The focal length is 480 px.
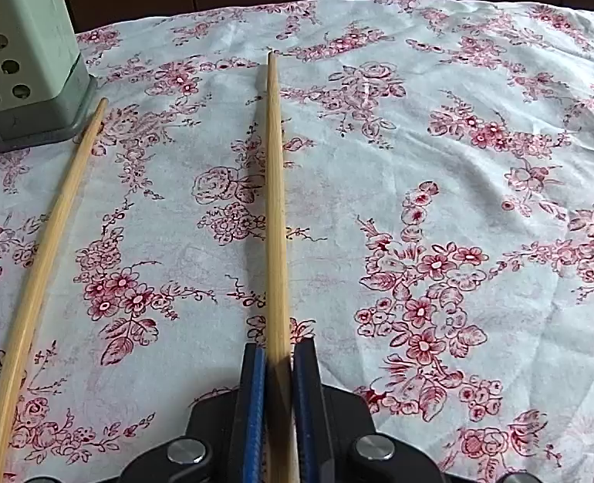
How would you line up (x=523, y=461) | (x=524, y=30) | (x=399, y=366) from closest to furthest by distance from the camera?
(x=523, y=461) → (x=399, y=366) → (x=524, y=30)

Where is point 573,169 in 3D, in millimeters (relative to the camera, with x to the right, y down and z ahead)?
(120, -31, 180)

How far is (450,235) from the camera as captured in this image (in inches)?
6.24

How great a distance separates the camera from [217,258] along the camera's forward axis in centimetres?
15.7

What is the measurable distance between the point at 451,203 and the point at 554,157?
62 mm

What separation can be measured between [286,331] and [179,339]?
32mm

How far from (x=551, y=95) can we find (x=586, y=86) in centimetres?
2.9

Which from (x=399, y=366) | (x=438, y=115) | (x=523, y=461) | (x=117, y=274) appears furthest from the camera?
(x=438, y=115)

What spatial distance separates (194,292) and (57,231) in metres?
0.063

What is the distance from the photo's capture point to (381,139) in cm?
19.5

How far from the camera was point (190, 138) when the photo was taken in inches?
7.92

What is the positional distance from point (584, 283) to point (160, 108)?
19.7 centimetres

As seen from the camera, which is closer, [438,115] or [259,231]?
[259,231]

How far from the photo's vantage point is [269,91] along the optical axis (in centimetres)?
21.8

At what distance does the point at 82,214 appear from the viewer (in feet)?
0.574

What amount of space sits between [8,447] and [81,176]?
11.6 cm

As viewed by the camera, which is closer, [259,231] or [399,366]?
[399,366]

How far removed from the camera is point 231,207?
173mm

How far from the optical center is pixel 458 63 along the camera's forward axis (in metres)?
0.237

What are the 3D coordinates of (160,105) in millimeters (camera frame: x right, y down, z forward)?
(-66, -67, 219)

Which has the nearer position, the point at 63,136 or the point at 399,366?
the point at 399,366

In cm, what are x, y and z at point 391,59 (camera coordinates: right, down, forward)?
(5.1, -9.7, 24.0)

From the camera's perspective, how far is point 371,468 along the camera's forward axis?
7.4cm
